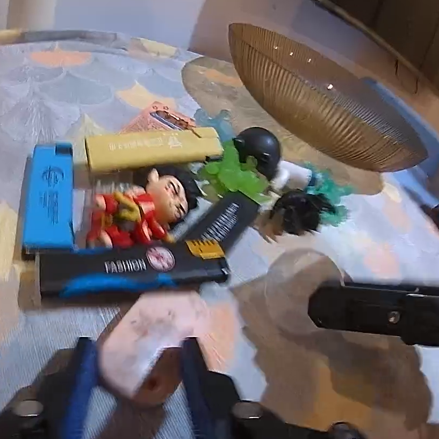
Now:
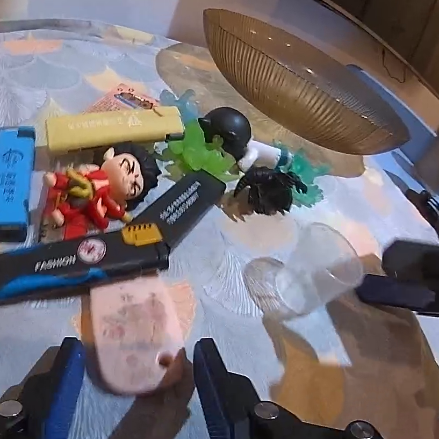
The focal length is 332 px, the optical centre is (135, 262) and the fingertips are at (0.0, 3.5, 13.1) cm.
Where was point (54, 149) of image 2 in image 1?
[96, 169]
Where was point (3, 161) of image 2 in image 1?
[43, 179]
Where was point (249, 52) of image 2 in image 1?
[274, 69]
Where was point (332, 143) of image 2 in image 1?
[353, 160]
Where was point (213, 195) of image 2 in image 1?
[249, 216]
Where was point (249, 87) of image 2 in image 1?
[275, 105]
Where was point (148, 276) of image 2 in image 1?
[192, 291]
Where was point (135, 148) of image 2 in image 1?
[177, 170]
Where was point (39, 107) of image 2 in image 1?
[73, 123]
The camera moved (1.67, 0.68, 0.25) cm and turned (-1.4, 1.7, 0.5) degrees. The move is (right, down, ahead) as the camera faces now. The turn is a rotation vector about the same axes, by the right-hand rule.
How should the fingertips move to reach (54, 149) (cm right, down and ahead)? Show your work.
Match in image 1: (96, 169)
Lens distortion: too large to triangulate
Depth by eye ≈ 16.5 cm
Right of the camera ≈ -4.3 cm
Down from the camera ≈ -6.0 cm
From the fingertips = (right, down, depth) − fingertips = (-4.3, -6.0, 16.5) − (0.0, 3.5, 13.1) = (-4.3, -9.5, 3.4) cm
If I closed now, would that point be between the fingertips? no
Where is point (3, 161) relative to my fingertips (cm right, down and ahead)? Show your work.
Match in image 1: (43, 179)
Lens distortion: too large to triangulate
Depth by eye ≈ 15.9 cm
Right of the camera ≈ -6.9 cm
Down from the camera ≈ -5.3 cm
From the fingertips = (right, down, depth) − fingertips = (-6.9, -5.3, 15.9) − (0.0, 3.5, 13.1) = (-6.9, -8.8, 2.8) cm
If I closed now, would that point be between the fingertips? no
